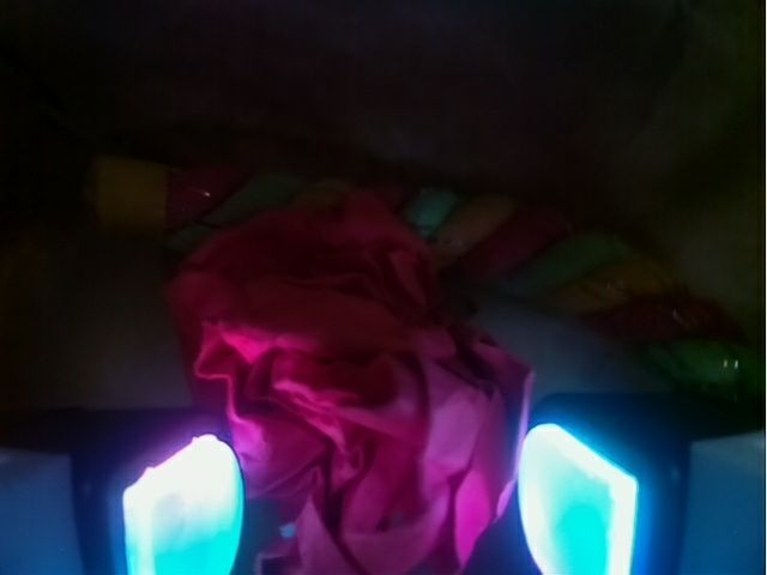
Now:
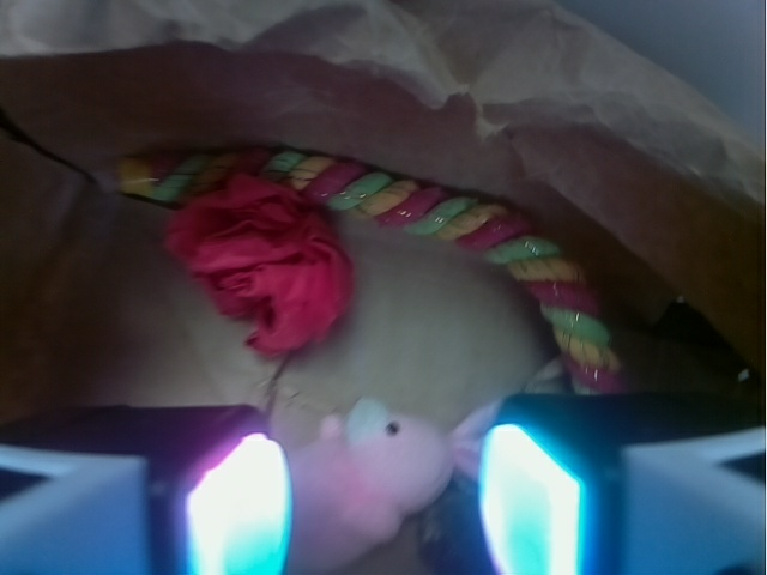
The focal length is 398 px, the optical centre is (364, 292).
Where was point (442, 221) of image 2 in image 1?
moved
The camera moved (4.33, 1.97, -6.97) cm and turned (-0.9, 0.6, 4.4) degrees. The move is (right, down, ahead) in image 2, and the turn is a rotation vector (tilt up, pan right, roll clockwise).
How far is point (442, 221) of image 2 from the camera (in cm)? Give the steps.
Same point in image 1: it moved, so can't triangulate
Estimated depth ≈ 14.5 cm
